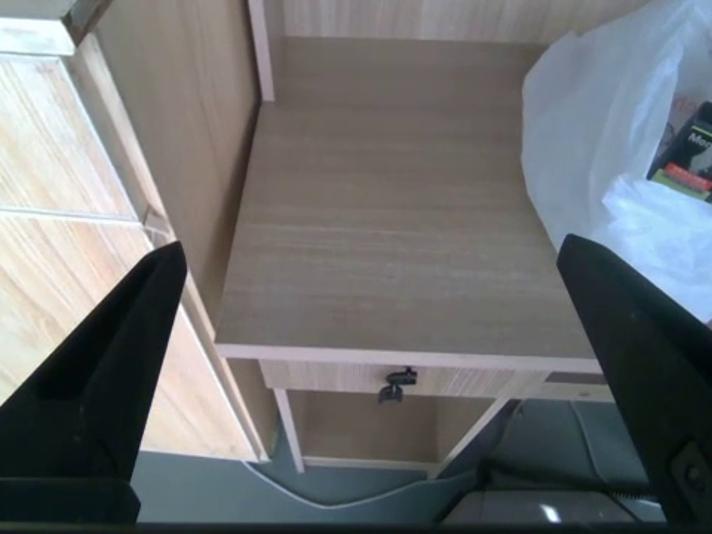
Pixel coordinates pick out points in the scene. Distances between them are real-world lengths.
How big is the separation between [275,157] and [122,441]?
1.545 feet

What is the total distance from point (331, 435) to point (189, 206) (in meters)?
0.663

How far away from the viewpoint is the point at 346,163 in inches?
21.09

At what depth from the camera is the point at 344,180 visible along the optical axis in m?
0.522

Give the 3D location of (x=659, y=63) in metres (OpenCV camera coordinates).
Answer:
(0.239, -0.161, 0.407)

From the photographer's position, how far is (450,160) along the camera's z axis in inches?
21.63

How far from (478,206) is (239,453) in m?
0.650

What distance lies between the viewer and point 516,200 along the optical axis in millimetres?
522

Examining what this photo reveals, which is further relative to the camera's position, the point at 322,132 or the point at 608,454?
the point at 608,454

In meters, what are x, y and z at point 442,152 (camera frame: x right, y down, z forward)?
(0.095, -0.127, 0.557)

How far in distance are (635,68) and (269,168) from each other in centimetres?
34.3

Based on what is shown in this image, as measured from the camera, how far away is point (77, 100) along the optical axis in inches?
10.03

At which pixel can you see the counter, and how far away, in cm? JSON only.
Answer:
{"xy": [399, 236], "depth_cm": 48.5}

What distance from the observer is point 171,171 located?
35.8cm

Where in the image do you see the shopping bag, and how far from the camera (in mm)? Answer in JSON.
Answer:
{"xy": [620, 177], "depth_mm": 353}

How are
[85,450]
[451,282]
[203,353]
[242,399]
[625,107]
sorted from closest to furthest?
[85,450] < [625,107] < [451,282] < [203,353] < [242,399]

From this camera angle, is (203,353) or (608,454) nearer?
(203,353)

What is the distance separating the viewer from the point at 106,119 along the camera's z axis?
279 mm

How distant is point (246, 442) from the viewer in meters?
0.823
